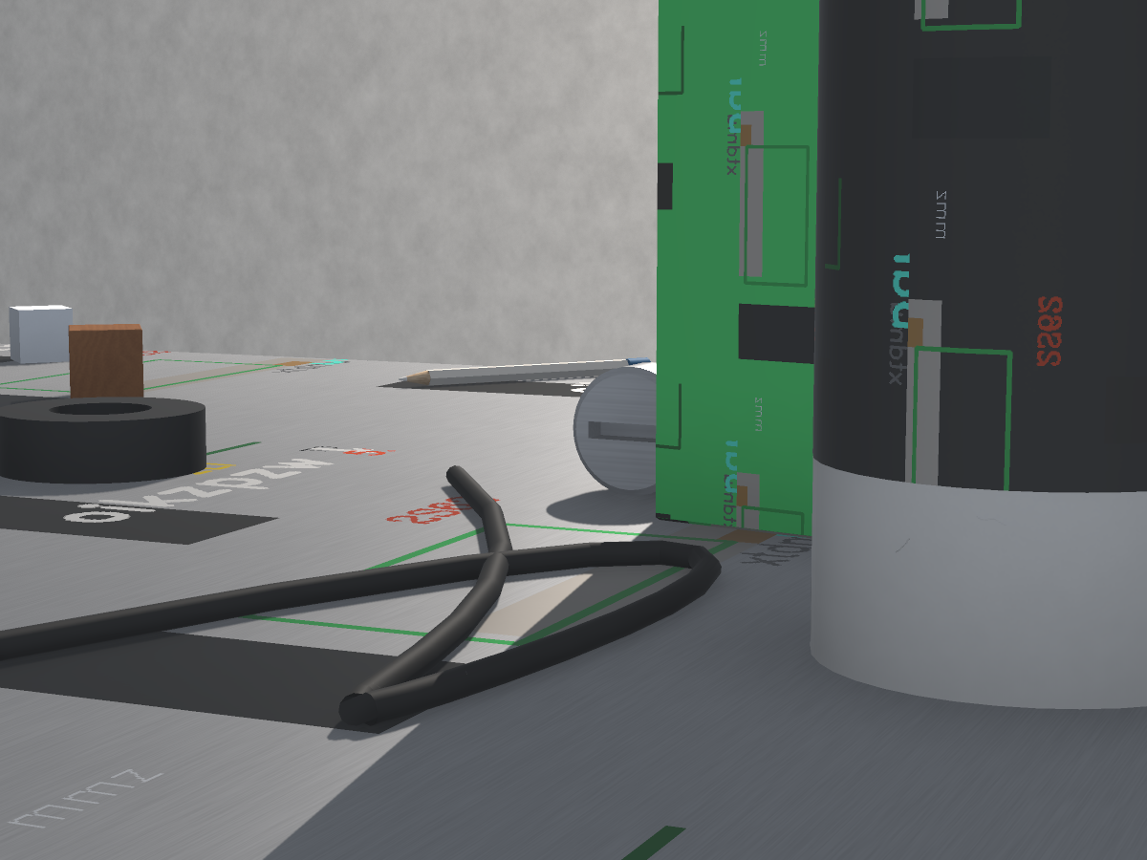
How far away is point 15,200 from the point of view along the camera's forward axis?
4.561 metres

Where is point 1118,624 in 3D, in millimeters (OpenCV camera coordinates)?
(99, 35, 402)

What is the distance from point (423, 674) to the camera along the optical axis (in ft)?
1.391

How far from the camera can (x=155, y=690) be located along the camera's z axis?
1.369ft

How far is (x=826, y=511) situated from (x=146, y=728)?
0.137 meters

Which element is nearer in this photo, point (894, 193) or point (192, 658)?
point (894, 193)

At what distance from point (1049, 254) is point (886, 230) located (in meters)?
0.031

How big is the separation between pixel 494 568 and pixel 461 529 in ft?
0.279

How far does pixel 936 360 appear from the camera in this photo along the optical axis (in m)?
0.404

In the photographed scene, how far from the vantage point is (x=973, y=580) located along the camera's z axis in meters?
0.405

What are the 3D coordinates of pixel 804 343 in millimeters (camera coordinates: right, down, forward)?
(60, -22, 572)

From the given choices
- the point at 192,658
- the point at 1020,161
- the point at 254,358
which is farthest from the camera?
the point at 254,358

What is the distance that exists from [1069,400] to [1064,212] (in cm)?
3.4

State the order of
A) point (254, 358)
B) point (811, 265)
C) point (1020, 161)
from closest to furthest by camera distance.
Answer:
point (1020, 161) < point (811, 265) < point (254, 358)

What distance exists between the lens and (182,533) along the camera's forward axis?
1.918 feet

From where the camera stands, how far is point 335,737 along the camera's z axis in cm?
38.4

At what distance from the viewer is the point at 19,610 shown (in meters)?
0.489

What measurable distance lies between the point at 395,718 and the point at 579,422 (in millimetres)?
264

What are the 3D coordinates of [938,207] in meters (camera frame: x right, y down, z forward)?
(0.066, -0.040, 0.401)

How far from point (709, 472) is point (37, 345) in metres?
0.530

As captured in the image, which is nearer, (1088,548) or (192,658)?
(1088,548)

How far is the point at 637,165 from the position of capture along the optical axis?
11.994 feet
